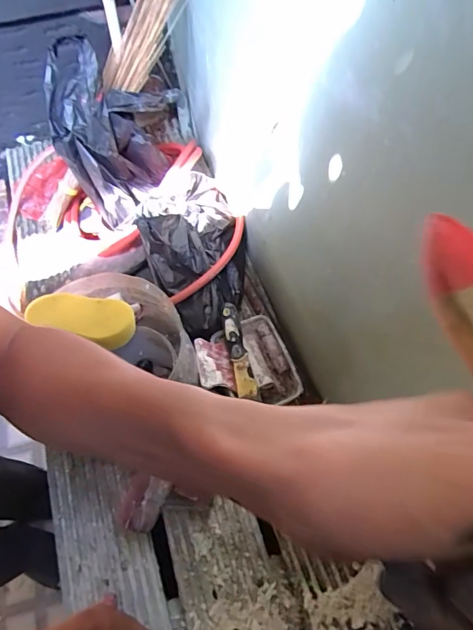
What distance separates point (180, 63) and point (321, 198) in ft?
2.292

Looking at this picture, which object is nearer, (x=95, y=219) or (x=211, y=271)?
(x=211, y=271)

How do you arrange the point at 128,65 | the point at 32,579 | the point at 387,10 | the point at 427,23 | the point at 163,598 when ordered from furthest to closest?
the point at 32,579, the point at 128,65, the point at 163,598, the point at 387,10, the point at 427,23

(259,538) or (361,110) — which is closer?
(361,110)

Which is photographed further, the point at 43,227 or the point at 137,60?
the point at 43,227

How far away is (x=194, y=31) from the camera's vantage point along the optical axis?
2.629 ft

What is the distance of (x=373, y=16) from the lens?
31.1 cm

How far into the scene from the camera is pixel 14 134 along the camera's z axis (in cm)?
113.1

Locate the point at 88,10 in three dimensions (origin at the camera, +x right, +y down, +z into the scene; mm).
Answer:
(-305, -626, 918)

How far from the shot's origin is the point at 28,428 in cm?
29.8

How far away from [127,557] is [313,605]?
289 mm

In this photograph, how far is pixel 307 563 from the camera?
668 millimetres

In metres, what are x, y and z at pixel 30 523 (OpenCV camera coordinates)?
(-0.552, 0.561, 1.201)

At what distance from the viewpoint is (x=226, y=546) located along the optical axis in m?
0.695

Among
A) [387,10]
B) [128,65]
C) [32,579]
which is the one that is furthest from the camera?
[32,579]

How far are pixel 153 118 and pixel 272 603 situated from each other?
3.676 ft

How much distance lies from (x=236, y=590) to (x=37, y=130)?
3.700 feet

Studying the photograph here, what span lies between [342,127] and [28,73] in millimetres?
934

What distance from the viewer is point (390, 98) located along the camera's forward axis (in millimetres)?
321

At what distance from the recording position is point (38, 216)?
1.045m

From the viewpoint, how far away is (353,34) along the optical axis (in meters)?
0.334

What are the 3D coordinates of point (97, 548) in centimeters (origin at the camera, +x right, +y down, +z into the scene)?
(-21.9, 36.8, 70.4)

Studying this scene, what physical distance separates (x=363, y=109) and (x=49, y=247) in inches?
34.36
